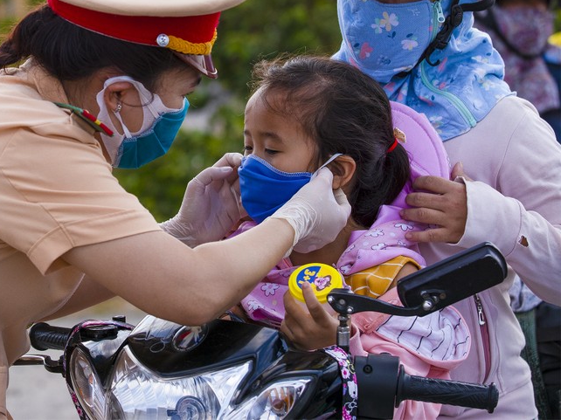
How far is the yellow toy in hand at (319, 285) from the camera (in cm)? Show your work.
Opposite edges: (287, 282), (343, 282)
Physical size ≈ 12.7 cm
Size in pixels = 343 - 287 = 56 px
Focal length ≈ 930 px
Depth = focal length * physical size / size in pixels = 930 * 12.7 / 56 = 210.9 cm
